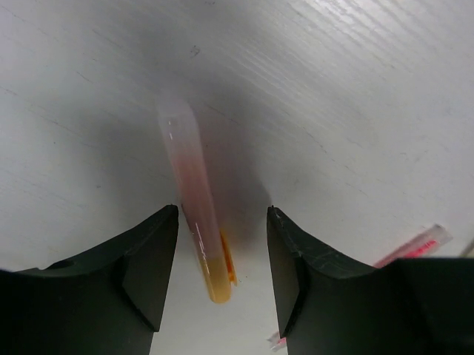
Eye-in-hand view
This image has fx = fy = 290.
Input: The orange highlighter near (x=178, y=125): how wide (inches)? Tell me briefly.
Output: About 0.6 inches.
